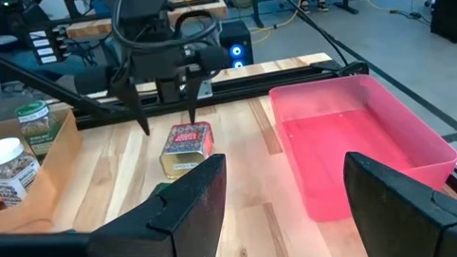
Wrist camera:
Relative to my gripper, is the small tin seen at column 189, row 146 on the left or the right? left
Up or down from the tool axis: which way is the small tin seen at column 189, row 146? down
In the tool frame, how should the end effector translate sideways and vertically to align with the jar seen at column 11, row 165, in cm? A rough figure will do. left: 33 centimeters, then down: 13 centimeters
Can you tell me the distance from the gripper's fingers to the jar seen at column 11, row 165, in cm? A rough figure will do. 43 centimeters
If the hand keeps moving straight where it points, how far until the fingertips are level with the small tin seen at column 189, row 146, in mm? 318 millimeters
